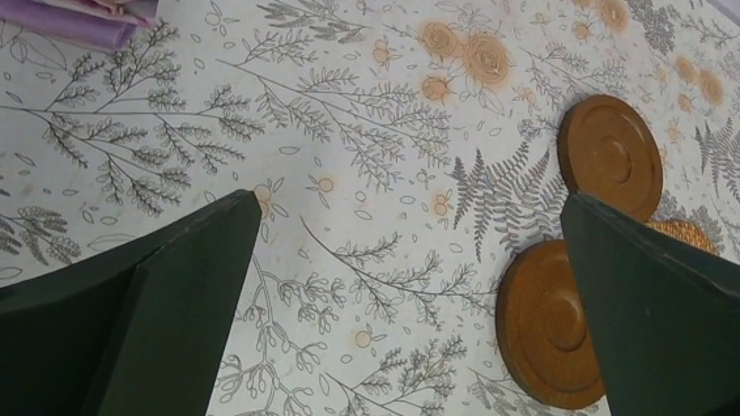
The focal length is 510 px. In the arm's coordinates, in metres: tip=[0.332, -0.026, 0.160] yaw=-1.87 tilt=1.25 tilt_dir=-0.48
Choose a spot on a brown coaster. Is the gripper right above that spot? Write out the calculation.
Brown coaster: pixel (547, 353)
Going straight down, the gripper lands at: (279, 252)
Gap right in the image ≈ 0.176 m
Gap up in the image ≈ -0.057 m
Image right, in the arm's axes = (cos(yaw), sin(yaw)) = (cos(-1.87), sin(-1.87)) = (-0.295, -0.956)
Image up, in the arm's axes = (-sin(yaw), cos(yaw)) = (0.956, -0.295)
Move = gap right × image right + gap up × image up = 0.176 × (-0.295, -0.956) + (-0.057) × (0.956, -0.295) = (-0.106, -0.151) m
Goal = tip + move = (0.332, -0.026) + (-0.106, -0.151) = (0.226, -0.177) m
Distance to move = √((-0.106)² + (-0.151)²) = 0.184 m
Lined up (within 0.02 m)? 0.184 ≥ 0.02, so no
